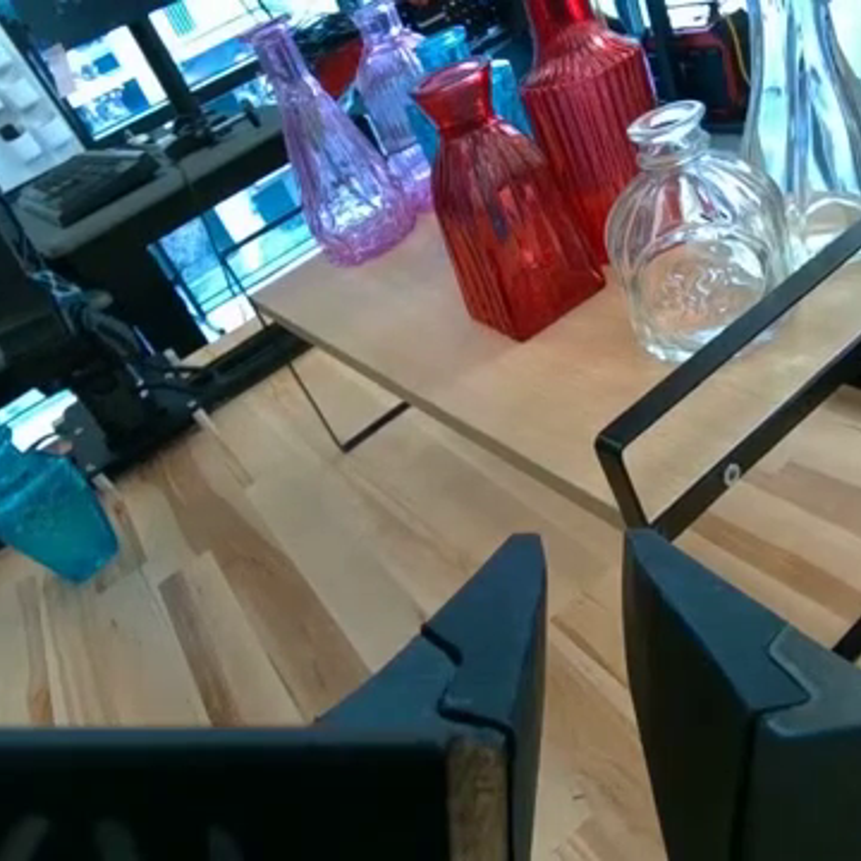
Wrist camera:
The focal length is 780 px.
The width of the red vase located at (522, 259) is 53mm.
